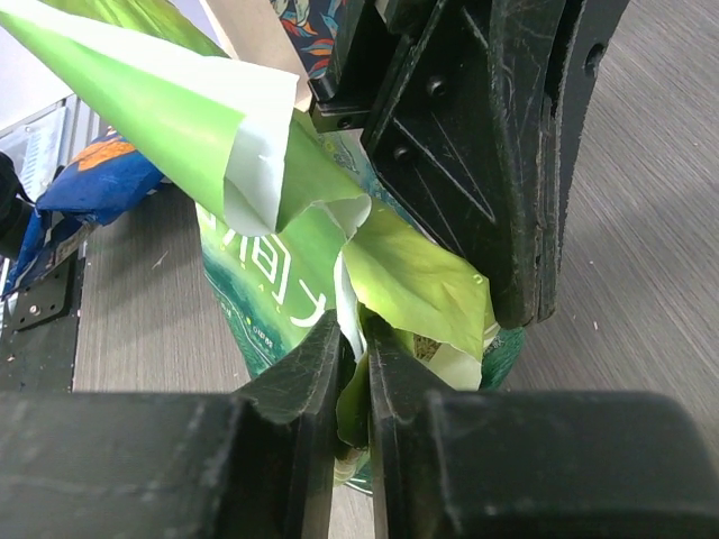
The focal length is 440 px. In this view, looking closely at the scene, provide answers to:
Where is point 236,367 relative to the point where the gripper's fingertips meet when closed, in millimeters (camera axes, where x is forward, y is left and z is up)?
(222, 103, -65)

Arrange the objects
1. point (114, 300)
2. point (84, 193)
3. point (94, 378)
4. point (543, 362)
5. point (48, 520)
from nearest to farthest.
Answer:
point (48, 520) < point (543, 362) < point (84, 193) < point (94, 378) < point (114, 300)

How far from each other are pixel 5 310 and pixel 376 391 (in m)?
0.574

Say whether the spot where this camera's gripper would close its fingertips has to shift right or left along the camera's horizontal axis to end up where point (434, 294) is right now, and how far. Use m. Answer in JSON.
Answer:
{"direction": "right", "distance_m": 0.023}

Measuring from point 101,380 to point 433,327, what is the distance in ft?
1.327

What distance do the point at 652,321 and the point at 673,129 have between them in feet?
0.538

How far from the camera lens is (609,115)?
367 mm

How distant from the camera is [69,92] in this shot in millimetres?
684

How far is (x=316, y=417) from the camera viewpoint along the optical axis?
7.1cm

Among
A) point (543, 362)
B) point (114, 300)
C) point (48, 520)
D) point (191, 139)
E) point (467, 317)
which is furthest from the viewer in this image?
point (114, 300)

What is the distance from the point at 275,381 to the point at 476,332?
0.208 ft

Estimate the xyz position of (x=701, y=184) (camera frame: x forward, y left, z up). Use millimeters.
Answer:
(316, -248, 61)

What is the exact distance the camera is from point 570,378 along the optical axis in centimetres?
28.7

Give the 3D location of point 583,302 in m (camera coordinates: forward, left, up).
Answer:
(0.306, -0.156, -0.024)

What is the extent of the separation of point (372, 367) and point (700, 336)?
276 millimetres

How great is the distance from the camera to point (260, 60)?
1.409 feet

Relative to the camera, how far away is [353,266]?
122 millimetres

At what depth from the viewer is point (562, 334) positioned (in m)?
0.301

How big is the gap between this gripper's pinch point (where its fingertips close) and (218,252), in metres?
0.080

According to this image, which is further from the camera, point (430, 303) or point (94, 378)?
point (94, 378)

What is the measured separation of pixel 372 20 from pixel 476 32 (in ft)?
0.106

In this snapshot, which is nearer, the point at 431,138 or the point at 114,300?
the point at 431,138

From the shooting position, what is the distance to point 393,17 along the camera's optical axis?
0.376 feet

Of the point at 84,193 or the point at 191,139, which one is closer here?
the point at 191,139

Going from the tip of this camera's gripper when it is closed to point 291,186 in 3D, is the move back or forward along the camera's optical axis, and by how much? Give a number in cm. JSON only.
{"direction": "back", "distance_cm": 3.2}

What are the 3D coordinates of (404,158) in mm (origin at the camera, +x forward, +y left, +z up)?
(157, -16, 39)

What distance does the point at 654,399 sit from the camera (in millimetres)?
35
